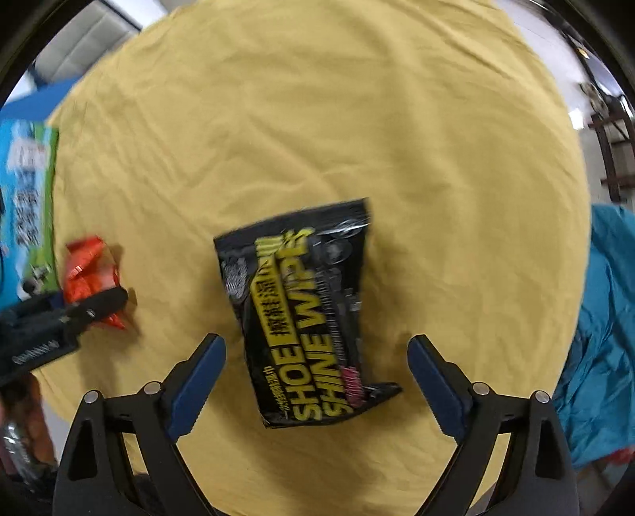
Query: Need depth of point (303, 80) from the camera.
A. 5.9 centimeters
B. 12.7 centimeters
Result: B
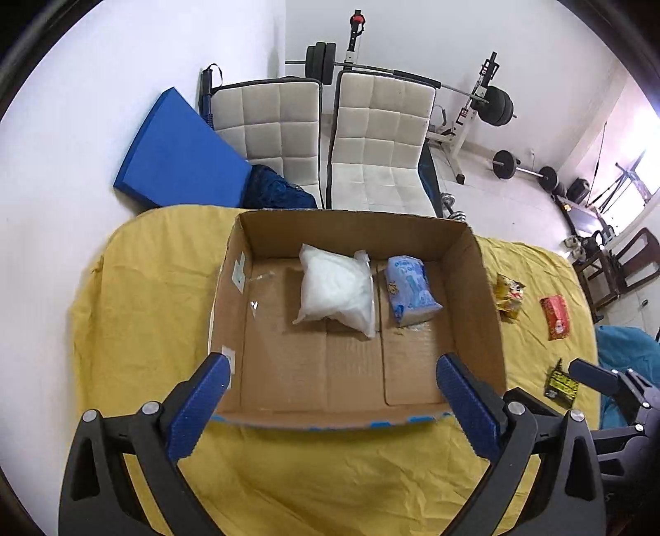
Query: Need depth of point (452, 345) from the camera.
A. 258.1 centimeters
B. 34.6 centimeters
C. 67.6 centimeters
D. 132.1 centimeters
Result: B
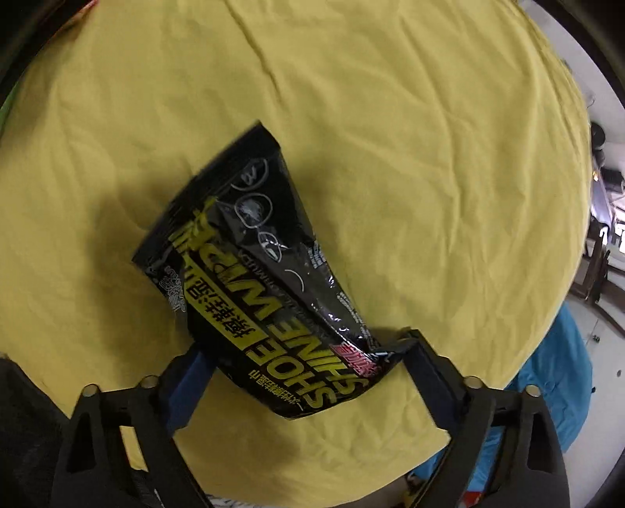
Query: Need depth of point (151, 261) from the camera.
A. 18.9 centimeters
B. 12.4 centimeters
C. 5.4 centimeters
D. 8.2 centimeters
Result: D
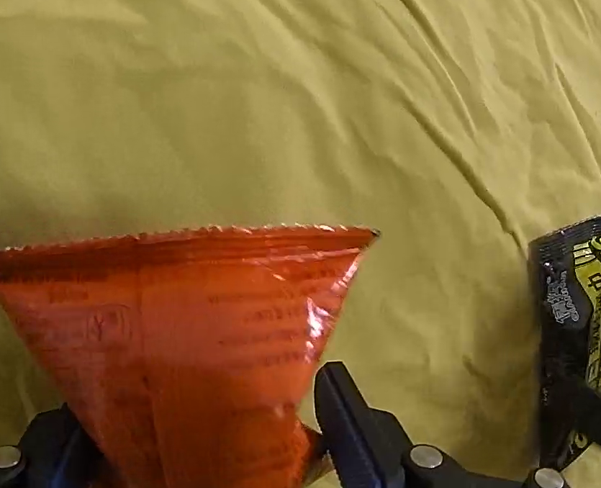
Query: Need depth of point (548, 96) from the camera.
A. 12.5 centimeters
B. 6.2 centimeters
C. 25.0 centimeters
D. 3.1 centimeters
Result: A
